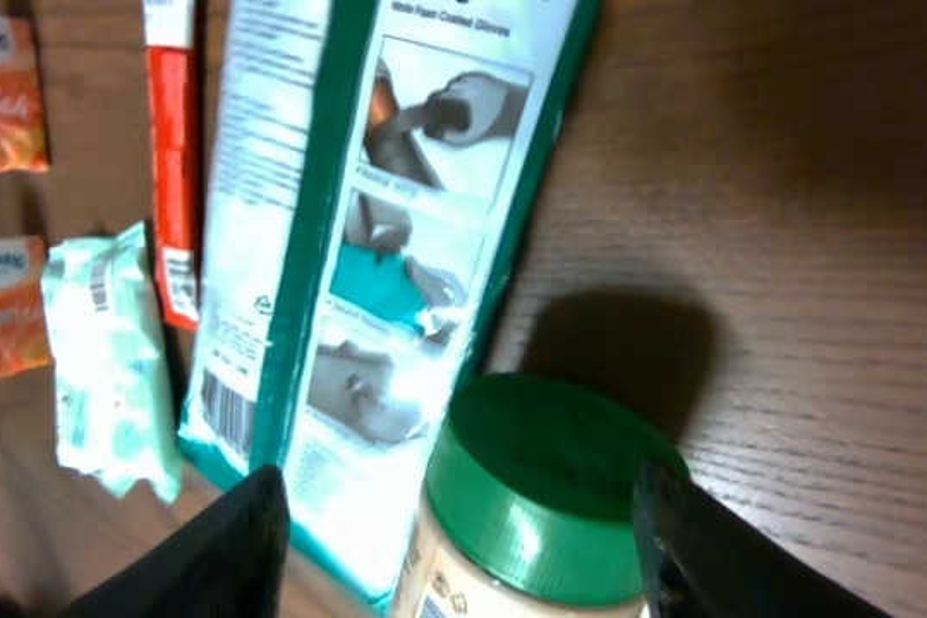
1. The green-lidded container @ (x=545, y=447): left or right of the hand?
right
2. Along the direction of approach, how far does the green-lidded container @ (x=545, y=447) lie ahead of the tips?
around 41 millimetres
